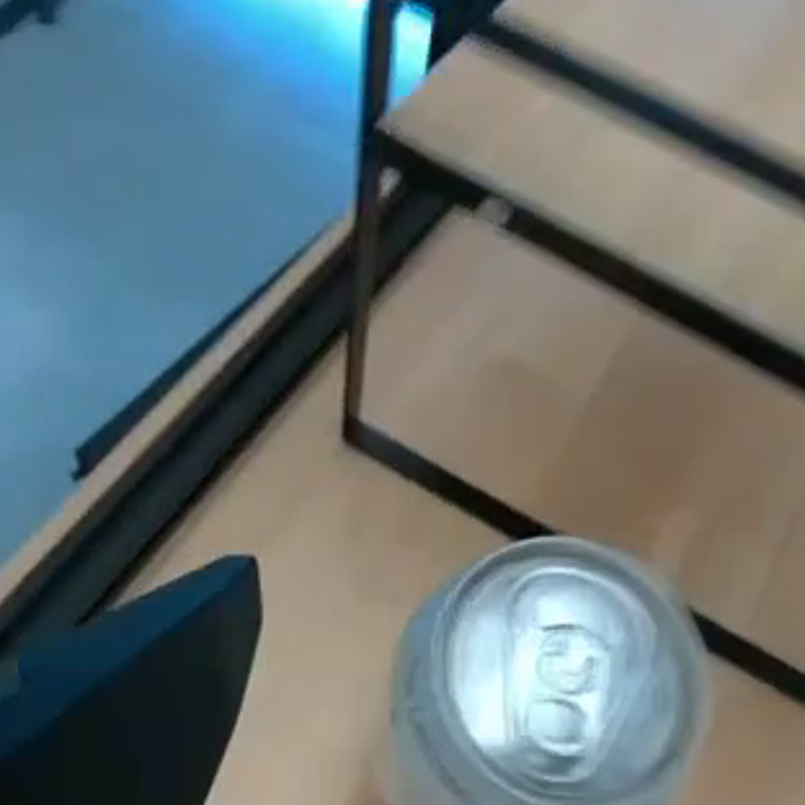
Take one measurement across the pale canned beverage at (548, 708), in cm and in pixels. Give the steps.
True size ≈ 6.3 cm
Edges: (393, 708), (708, 708)
Size in pixels = 708 - 393 = 315 px
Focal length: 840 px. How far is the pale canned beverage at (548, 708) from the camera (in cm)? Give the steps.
Distance = focal length × true size / size in pixels = 840 × 6.3 / 315 = 16.8 cm
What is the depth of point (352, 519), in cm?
30.1
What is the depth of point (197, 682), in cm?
8.9
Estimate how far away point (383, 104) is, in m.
0.19
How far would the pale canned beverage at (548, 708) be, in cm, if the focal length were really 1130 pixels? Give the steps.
Distance = focal length × true size / size in pixels = 1130 × 6.3 / 315 = 22.6 cm
